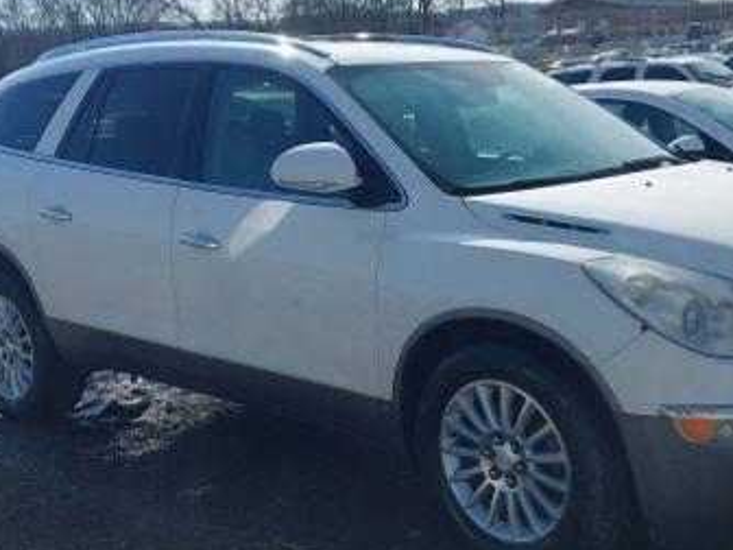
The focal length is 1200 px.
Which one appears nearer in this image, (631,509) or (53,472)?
(631,509)

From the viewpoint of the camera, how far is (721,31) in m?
56.3

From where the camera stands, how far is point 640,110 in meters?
9.17

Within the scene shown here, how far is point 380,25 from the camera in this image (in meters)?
57.5

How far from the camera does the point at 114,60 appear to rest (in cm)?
592

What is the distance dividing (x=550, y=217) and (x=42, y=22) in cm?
6105

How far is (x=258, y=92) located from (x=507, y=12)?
76.6 meters

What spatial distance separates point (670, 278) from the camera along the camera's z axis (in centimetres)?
382

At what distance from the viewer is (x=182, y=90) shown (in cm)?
546

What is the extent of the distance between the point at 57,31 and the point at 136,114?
2168 inches

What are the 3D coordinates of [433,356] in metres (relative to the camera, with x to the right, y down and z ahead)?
(0.25, 0.30, 4.44)

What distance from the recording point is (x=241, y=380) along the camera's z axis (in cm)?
510

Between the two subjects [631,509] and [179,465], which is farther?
[179,465]

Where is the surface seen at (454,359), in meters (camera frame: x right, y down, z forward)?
(0.31, 0.30, 4.25)

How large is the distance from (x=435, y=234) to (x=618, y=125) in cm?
151

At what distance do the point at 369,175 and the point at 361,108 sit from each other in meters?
0.31

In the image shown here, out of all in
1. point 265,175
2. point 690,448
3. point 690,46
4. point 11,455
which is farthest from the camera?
point 690,46

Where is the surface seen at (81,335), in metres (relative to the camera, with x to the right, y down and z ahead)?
(-1.39, 0.29, 5.91)

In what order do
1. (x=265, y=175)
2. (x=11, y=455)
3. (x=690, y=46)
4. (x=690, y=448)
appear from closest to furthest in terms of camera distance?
(x=690, y=448) → (x=265, y=175) → (x=11, y=455) → (x=690, y=46)

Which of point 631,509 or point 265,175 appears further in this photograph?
point 265,175

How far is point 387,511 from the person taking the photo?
4959mm

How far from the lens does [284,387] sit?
4.92m

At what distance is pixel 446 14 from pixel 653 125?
56875 mm
